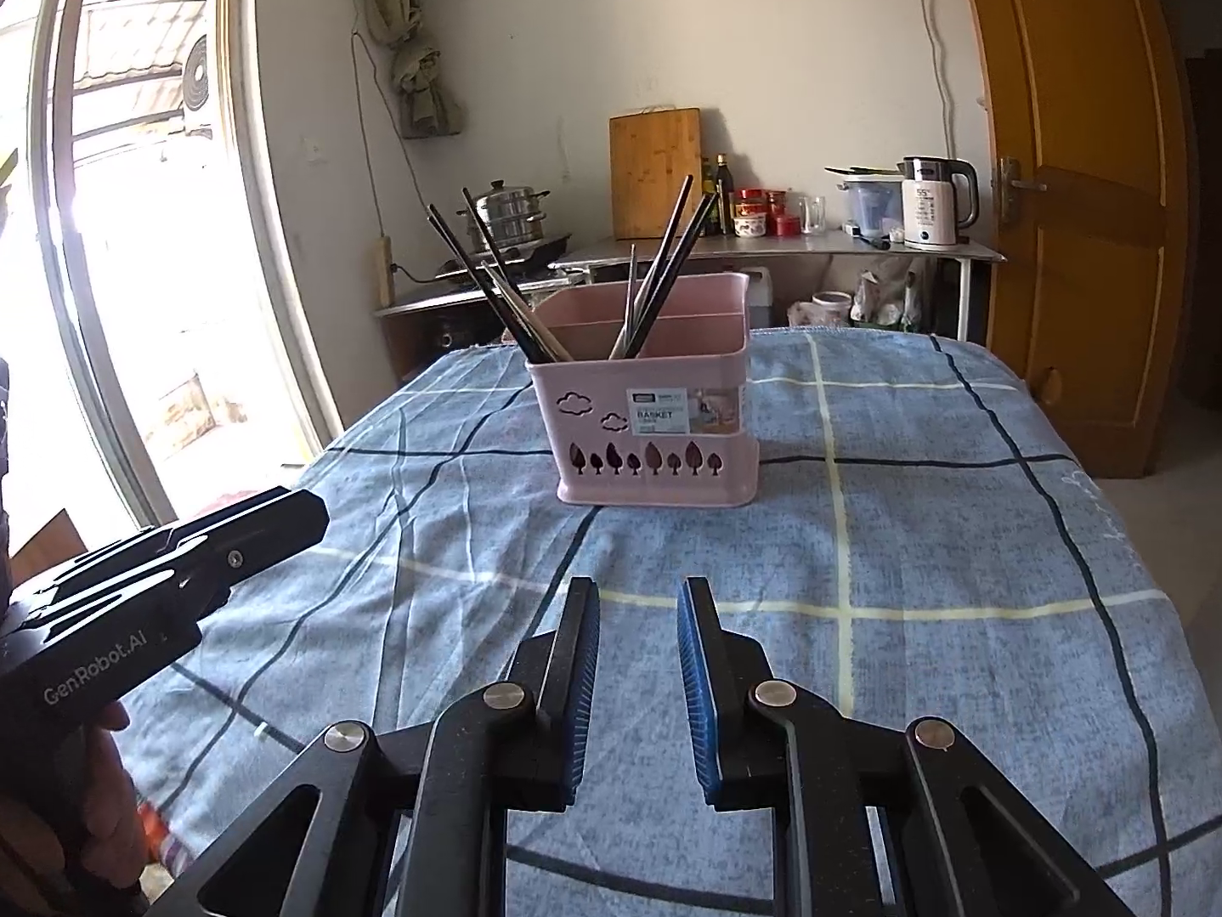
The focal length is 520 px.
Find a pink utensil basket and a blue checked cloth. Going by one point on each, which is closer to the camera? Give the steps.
Pink utensil basket: pixel (653, 427), depth ≈ 34.2 cm
Blue checked cloth: pixel (923, 554), depth ≈ 27.4 cm
Compare the depths: 27.4 < 34.2
Answer: blue checked cloth
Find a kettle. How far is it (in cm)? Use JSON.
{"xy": [932, 220], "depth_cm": 101.7}
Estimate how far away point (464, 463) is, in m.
0.455
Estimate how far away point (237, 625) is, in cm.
29.5
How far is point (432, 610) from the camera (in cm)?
30.0
